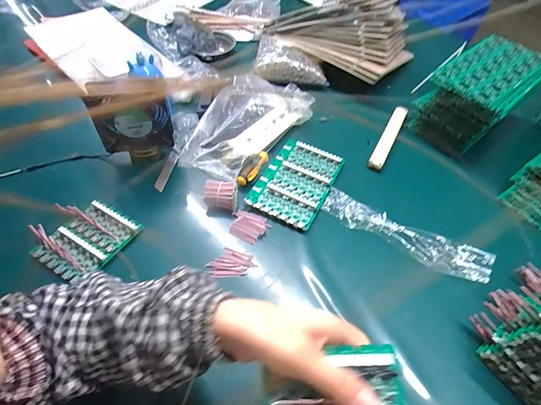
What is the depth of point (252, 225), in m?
0.536
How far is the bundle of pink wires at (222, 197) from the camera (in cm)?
55.3
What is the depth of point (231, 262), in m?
0.498
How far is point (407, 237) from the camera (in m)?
0.528
